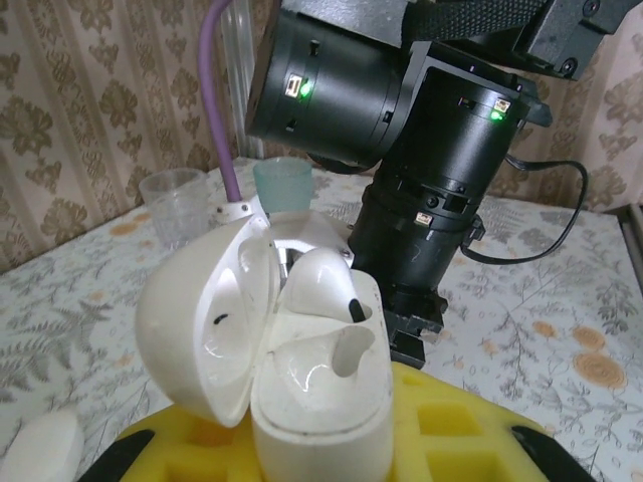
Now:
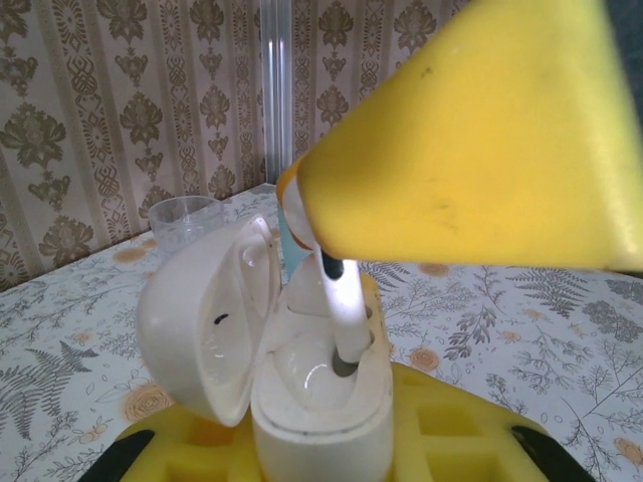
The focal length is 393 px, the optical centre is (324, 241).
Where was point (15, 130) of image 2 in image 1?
[8, 121]
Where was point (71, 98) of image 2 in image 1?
[54, 89]
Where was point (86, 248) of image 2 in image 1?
[82, 227]
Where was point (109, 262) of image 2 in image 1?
[106, 236]
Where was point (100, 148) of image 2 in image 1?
[85, 133]
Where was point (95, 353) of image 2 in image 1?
[111, 307]
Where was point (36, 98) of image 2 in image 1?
[23, 91]
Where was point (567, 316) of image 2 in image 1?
[505, 242]
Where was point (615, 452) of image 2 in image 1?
[531, 331]
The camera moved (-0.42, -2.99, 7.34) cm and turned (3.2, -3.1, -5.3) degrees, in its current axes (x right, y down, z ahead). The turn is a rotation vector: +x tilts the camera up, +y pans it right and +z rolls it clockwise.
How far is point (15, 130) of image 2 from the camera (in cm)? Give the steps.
Same point in image 1: (8, 121)
Lens distortion: small
Corrected for the turn = (8, 121) rotated by (-3.2, 3.1, 5.3) degrees = (57, 123)
Parallax in x = 57 − 15 = 42 px
Pixels from centre = 57 − 324 = -267 px
Depth = (focal length × move right − pixels from centre × move ahead) / parallax = (393 × (-0.42) − (-267) × 7.34) / 42 = (-165.06 − (-1959.78)) / 42 = 1794.72 / 42 = 42.7 cm
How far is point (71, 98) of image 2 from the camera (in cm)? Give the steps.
Same point in image 1: (54, 89)
Lens distortion: small
Corrected for the turn = (54, 89) rotated by (-3.2, 3.1, 5.3) degrees = (102, 96)
Parallax in x = 102 − 71 = 31 px
Pixels from centre = 102 − 324 = -222 px
Depth = (focal length × move right − pixels from centre × move ahead) / parallax = (393 × (-0.42) − (-222) × 7.34) / 31 = (-165.06 − (-1629.48)) / 31 = 1464.42 / 31 = 47.2 cm
